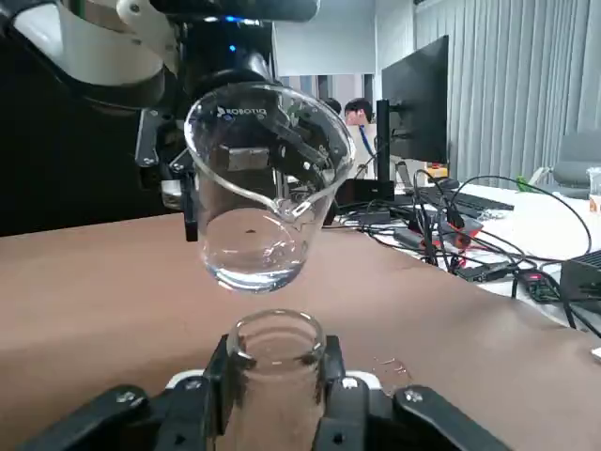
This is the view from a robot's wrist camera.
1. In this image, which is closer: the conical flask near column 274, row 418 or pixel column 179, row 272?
The conical flask near column 274, row 418 is nearer the lens.
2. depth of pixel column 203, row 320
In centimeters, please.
49 centimeters.
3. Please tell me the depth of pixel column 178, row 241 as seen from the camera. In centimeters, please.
Looks like 92 centimeters.
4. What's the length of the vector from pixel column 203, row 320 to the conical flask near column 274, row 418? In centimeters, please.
That's roughly 39 centimeters.
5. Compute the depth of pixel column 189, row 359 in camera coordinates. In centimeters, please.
Around 40 centimeters.
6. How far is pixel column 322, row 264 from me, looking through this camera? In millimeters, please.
About 672 millimeters from the camera.
